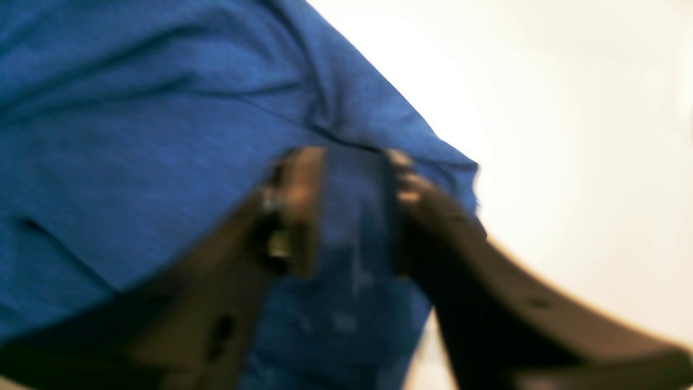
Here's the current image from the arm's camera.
The spot at (605, 296) further away than the spot at (405, 139)?
(1) Yes
(2) No
(1) Yes
If I'm looking through this camera, how far away is the spot at (667, 28)?
(1) 19.6 centimetres
(2) 5.6 centimetres
(3) 36.7 centimetres
(4) 10.5 centimetres
(1) 19.6 centimetres
Work out how far the spot at (641, 202) is from the spot at (657, 174).
(1) 2.3 centimetres
(2) 4.6 centimetres
(1) 2.3 centimetres
How far apart are the spot at (605, 296) and the spot at (667, 28) in real space, point to point?
(1) 18.6 centimetres
(2) 38.3 centimetres
(1) 18.6 centimetres
